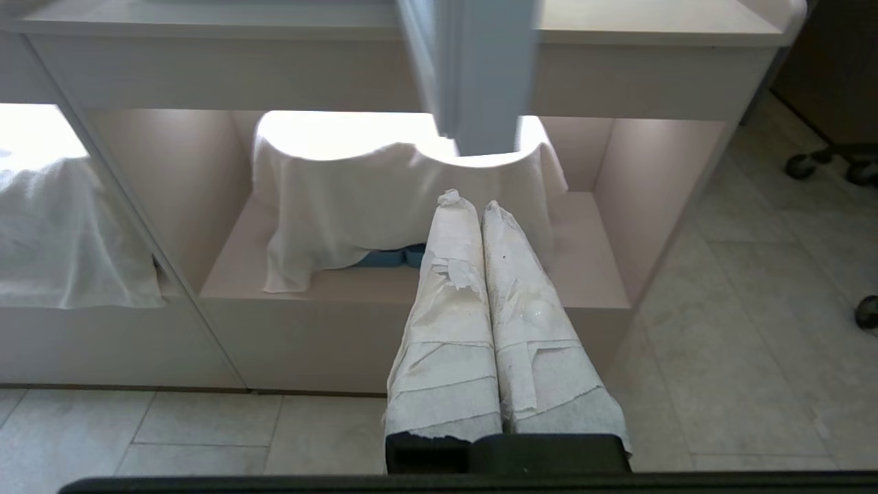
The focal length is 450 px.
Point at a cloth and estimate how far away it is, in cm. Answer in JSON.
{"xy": [354, 170], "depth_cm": 73.9}
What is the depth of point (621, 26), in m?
0.473
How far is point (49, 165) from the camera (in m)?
0.768
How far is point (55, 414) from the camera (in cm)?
107.5
